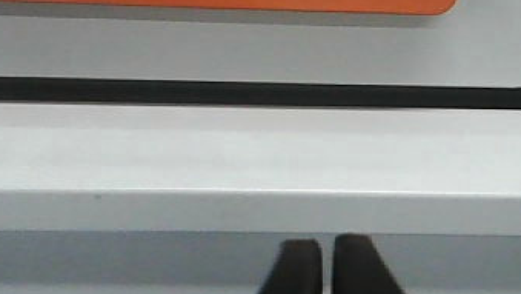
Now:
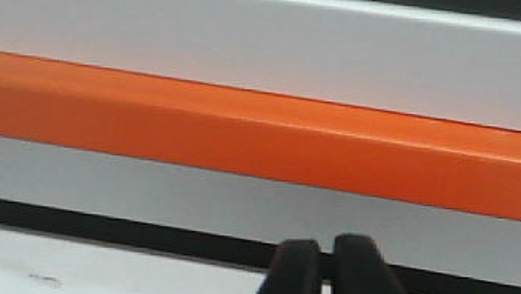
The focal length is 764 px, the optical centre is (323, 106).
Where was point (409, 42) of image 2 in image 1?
out of view
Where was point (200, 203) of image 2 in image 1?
[63, 47]
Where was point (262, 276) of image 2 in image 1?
[126, 100]
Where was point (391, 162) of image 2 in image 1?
out of view
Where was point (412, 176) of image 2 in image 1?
out of view
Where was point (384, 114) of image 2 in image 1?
out of view
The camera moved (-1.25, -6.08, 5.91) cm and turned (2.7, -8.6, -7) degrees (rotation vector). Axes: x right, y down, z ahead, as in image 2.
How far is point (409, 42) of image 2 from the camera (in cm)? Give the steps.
In image 1: out of view, so can't triangulate
Depth by eye ≈ 27.2 cm
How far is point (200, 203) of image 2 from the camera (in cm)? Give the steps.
In image 1: (63, 47)
Lens distortion: small
With the camera's turn undone = (63, 47) rotated by (-2.7, 8.6, 7) degrees = (192, 61)
Parallax in y = 61 − 203 = -142 px
Pixels from centre = 61 − 106 = -45 px
Depth = (focal length × move down − pixels from centre × move ahead) / parallax = (764 × (-6.08) − (-45) × 5.91) / (-142) = (-4645.12 − (-265.95)) / (-142) = -4379.17 / (-142) = 30.8 cm
